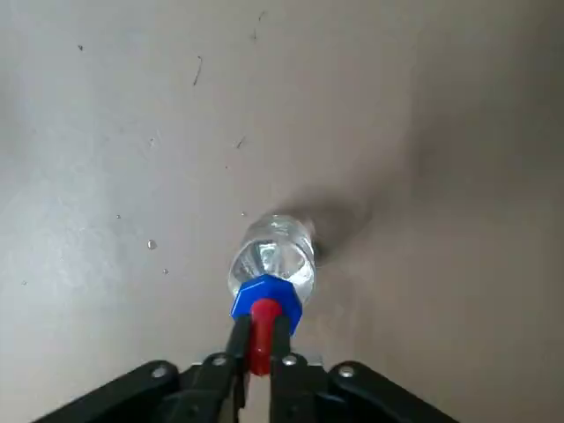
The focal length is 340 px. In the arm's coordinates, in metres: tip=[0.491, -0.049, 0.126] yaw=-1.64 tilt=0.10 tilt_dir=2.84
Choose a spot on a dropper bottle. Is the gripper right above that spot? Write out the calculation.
Dropper bottle: at (274, 261)
Going straight down, the gripper lands at: (276, 246)
Gap right in the image ≈ 0.002 m
Gap up in the image ≈ 0.013 m (measured in the arm's xy plane; from this camera angle, the point appears below the landing spot)
Image right, in the arm's axes = (cos(yaw), sin(yaw)) = (cos(-1.64), sin(-1.64)) = (-0.069, -0.998)
Image up, in the arm's axes = (-sin(yaw), cos(yaw)) = (0.998, -0.069)
Move = gap right · image right + gap up · image up = 0.002 · (-0.069, -0.998) + 0.013 · (0.998, -0.069) = (0.013, -0.003) m
Goal = tip + move = (0.491, -0.049) + (0.013, -0.003) = (0.504, -0.052) m
Length of the move = √(0.013² + (-0.003)²) = 0.013 m
Lined up (within 0.02 m)? 0.013 < 0.02, so yes
